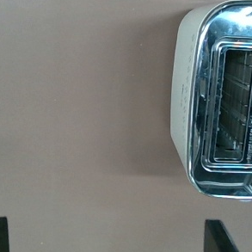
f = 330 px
The toaster seen at (251, 108) — depth? A rough figure will do. Tell me briefly. The depth at the toaster seen at (251, 108) is 0.40 m.
How far from the camera would you say point (104, 40) is? A rough figure will do. Tell me briefly. In camera coordinates, point (104, 40) has a depth of 0.55 m.
I want to know how far point (64, 129) is from the camera. A rough figure will do. Answer in a sentence. From where the picture was taken, point (64, 129) is about 0.59 m away.
Estimate how far from the lens point (145, 85) is. A rough figure will do. Tell me briefly. Point (145, 85) lies at roughly 0.57 m from the camera.
depth from camera for point (124, 128)
A rough figure will do. Answer in a sentence. In this image, the depth of point (124, 128) is roughly 0.59 m.
